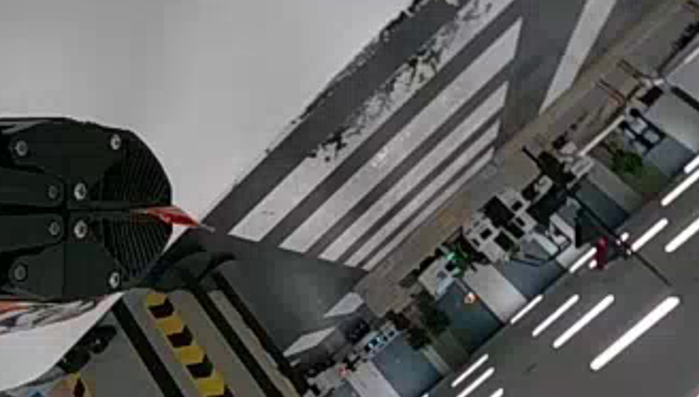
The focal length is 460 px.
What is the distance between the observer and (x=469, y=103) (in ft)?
12.435

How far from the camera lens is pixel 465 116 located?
3973mm

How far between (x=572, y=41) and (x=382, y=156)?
2.535 meters

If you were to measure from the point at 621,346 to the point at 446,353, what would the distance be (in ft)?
31.109

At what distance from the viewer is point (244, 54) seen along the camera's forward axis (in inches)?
17.38

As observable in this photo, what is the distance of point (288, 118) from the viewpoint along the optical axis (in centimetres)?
58.0

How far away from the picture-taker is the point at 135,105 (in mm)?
393

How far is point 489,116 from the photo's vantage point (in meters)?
4.542

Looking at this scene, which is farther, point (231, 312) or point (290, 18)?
point (231, 312)

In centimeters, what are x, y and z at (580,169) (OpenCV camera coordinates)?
(417.4, -51.9, 869.6)

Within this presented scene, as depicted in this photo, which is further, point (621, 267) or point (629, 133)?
point (629, 133)

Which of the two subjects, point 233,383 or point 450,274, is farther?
point 450,274

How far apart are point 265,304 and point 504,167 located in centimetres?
407.5

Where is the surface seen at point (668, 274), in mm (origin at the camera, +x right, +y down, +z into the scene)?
(4393, 1053, 6672)

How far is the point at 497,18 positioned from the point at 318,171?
4.690 feet

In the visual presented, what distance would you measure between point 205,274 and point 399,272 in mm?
5233

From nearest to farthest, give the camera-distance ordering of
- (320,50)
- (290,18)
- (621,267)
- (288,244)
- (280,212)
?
(290,18) < (320,50) < (280,212) < (288,244) < (621,267)

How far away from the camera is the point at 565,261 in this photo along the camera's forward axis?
1394.4 centimetres

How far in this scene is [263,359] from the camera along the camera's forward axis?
2.954 m

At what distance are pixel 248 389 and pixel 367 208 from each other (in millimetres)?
2007

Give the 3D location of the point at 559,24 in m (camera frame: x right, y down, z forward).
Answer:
(1.682, -1.401, 3.866)

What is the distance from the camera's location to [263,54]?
0.461 metres

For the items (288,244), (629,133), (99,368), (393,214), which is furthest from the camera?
(629,133)
